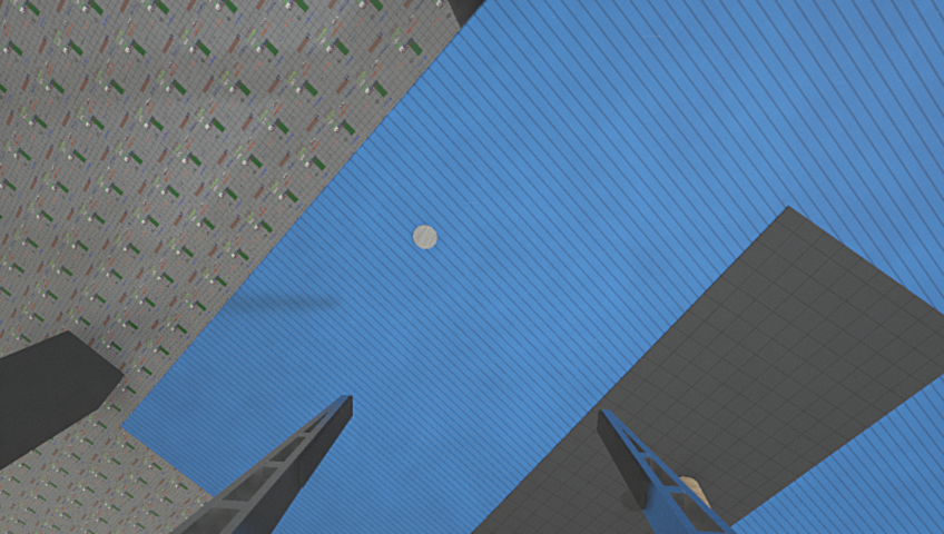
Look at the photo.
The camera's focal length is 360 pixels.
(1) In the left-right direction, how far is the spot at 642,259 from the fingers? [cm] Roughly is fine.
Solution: 15 cm to the right
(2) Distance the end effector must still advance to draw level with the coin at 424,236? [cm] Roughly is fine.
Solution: 21 cm
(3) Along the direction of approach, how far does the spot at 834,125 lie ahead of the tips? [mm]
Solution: 162 mm
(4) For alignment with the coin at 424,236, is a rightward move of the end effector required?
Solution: No
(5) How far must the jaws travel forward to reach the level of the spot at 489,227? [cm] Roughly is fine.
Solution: 20 cm
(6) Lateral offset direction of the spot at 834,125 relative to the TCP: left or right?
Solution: Right
